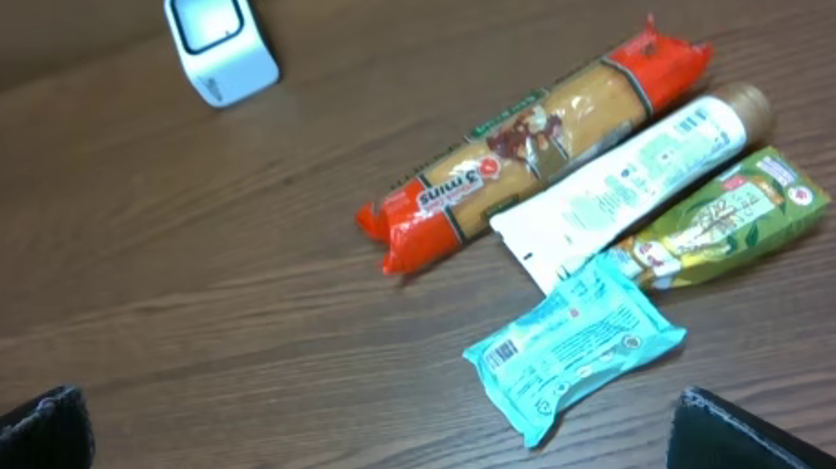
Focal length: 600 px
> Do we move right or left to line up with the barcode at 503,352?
right
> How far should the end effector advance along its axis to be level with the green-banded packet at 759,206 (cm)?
~28.2 centimeters
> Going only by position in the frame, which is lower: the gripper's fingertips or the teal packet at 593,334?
the gripper's fingertips
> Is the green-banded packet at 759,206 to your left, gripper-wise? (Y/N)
N
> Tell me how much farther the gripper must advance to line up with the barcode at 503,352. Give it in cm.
~26.5 centimeters
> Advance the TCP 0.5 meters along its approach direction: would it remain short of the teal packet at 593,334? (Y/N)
N
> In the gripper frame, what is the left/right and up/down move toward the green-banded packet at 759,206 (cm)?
right 24.8 centimeters and down 9.0 centimeters
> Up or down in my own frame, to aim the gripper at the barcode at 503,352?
down
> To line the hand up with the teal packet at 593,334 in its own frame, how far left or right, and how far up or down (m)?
right 0.143 meters and down 0.173 meters
